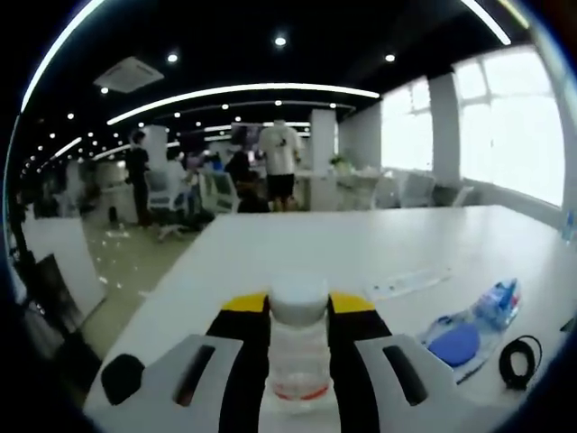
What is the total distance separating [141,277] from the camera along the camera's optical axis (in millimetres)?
1497

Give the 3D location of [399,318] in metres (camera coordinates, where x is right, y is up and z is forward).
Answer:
(0.173, -0.181, 0.251)

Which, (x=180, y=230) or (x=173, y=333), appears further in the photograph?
(x=180, y=230)

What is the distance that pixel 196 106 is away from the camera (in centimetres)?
400.2

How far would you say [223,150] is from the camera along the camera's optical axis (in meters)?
4.65

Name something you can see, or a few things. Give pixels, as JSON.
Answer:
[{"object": "small clear white-capped bottle", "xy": [298, 347]}]

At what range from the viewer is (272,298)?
9.0cm

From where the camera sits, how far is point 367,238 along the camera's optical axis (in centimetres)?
58.4

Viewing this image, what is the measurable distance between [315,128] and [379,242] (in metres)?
5.31

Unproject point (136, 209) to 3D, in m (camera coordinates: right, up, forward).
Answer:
(-2.719, 0.027, 2.409)

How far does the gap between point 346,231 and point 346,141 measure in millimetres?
5990

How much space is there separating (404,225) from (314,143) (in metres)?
5.03

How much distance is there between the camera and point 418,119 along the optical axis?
8.737 ft

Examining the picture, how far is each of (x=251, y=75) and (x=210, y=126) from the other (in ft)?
7.92

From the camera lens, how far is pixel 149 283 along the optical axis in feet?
4.71

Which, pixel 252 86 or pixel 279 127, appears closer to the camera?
pixel 279 127

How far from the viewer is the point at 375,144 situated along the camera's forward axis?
13.950ft

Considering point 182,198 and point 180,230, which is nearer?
point 182,198
